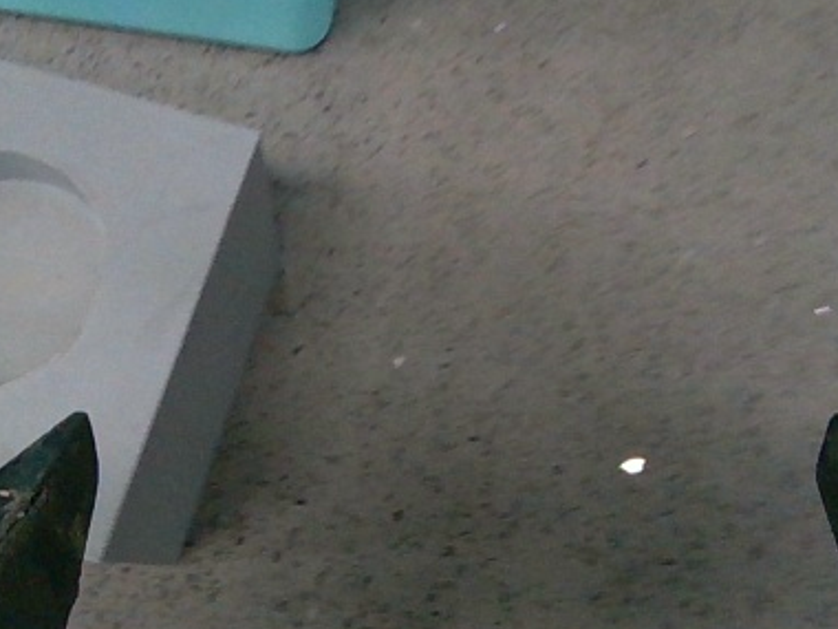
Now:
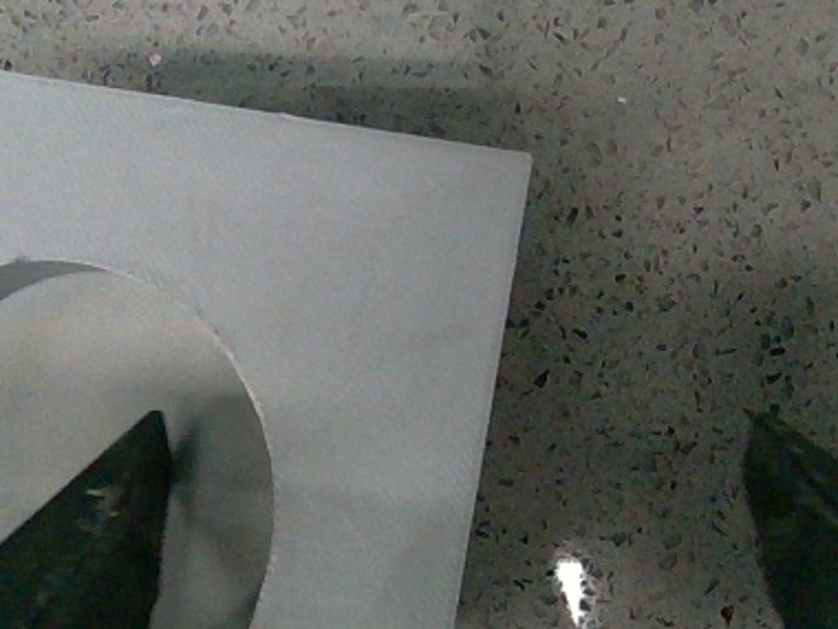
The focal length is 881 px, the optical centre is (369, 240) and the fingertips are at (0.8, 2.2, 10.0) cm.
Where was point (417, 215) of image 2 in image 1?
[200, 155]
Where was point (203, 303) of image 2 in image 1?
[84, 179]
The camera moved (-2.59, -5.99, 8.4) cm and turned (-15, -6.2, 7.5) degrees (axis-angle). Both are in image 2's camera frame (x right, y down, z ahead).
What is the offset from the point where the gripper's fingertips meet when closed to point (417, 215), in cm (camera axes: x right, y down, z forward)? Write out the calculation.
Match in image 1: (200, 155)
Lens distortion: small
Without the rotation = (200, 155) rotated by (15, 6.2, -7.5) degrees = (265, -67)
Shift in y = -67 - 215 = -282 px
Pixels from centre = -67 - 240 = -307 px
Depth = (focal length * move down - pixels from centre * move ahead) / shift = (881 * (-5.99) - (-307) * 8.4) / (-282) = (-5277.19 - (-2578.8)) / (-282) = -2698.39 / (-282) = 9.6 cm
Right of the camera = (x - centre x) * depth / focal length = (417 - 369) * 9.6 / 881 = 0.5 cm
Down from the camera = (y - centre y) * depth / focal length = (215 - 240) * 9.6 / 881 = -0.3 cm
From the fingertips = (right, down, depth) - fingertips = (0.5, -0.3, 9.6) - (0.8, 2.2, 10.0) = (-0.3, -2.5, -0.4) cm
Between the fingers? no
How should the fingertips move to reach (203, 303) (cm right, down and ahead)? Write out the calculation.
Match in image 1: (84, 179)
Lens distortion: small
Without the rotation = (84, 179) rotated by (15, 6.2, -7.5) degrees = (154, -23)
Shift in y = -23 - 303 = -326 px
Pixels from centre = -23 - 240 = -263 px
Depth = (focal length * move down - pixels from centre * move ahead) / shift = (881 * (-5.99) - (-263) * 8.4) / (-326) = (-5277.19 - (-2209.2)) / (-326) = -3067.99 / (-326) = 9.4 cm
Right of the camera = (x - centre x) * depth / focal length = (203 - 369) * 9.4 / 881 = -1.8 cm
Down from the camera = (y - centre y) * depth / focal length = (303 - 240) * 9.4 / 881 = 0.7 cm
From the fingertips = (right, down, depth) - fingertips = (-1.8, 0.7, 9.4) - (0.8, 2.2, 10.0) = (-2.6, -1.5, -0.6) cm
Between the fingers? maybe
